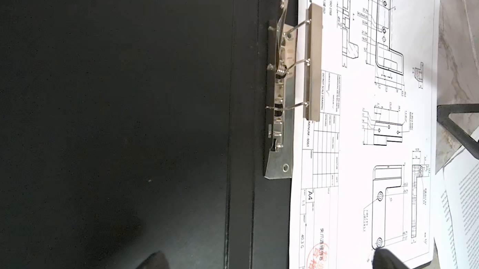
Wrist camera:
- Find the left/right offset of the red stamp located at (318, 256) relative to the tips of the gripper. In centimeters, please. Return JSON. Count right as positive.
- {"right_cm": 4}
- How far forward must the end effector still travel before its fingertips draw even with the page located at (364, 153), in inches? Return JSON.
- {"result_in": 4}
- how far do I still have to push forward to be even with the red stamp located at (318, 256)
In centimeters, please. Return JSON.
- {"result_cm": 5}
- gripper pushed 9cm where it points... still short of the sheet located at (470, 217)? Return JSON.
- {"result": true}
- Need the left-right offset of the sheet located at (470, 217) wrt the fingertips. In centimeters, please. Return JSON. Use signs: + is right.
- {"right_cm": 29}
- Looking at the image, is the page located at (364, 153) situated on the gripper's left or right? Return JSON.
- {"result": "right"}
